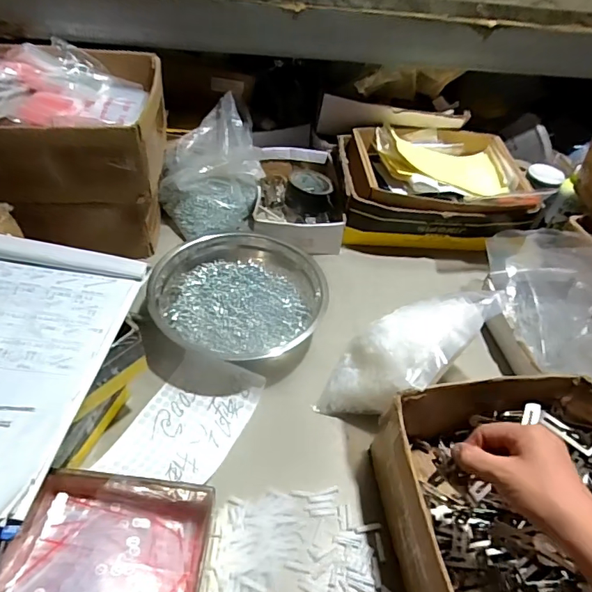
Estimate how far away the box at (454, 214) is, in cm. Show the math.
Opposite edges: (343, 186), (546, 194)
Real size ≈ 39.1 cm
Size in pixels = √((546 − 343)² + (194 − 186)²) = 203 px
Focal length ≈ 480 px
Distance = focal length × real size ÷ size in pixels = 480 × 39.1 ÷ 203 = 92.5 cm
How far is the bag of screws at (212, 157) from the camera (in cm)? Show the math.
Opposite edges: (228, 92), (228, 232)
Real size ≈ 25.1 cm
Size in pixels = 232 − 92 = 140 px
Distance = focal length × real size ÷ size in pixels = 480 × 25.1 ÷ 140 = 86.1 cm
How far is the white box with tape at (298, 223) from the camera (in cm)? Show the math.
Opposite edges: (308, 148), (308, 254)
Real size ≈ 19.9 cm
Size in pixels = 254 − 148 = 106 px
Distance = focal length × real size ÷ size in pixels = 480 × 19.9 ÷ 106 = 90.1 cm
